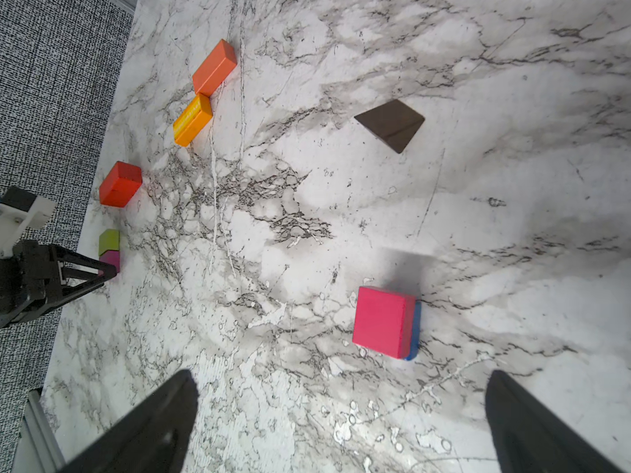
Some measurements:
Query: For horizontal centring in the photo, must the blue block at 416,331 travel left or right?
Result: left
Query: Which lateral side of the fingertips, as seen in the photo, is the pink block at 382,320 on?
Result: right
